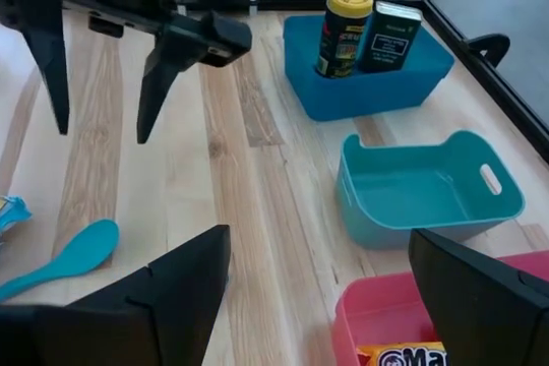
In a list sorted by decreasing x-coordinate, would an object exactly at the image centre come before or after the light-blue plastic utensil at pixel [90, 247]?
Before.

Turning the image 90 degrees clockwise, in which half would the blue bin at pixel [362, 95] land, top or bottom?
Bottom.

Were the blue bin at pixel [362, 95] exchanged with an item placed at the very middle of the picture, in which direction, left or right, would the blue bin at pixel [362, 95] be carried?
Left.

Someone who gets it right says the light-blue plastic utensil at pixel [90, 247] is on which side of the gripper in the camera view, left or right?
Left.

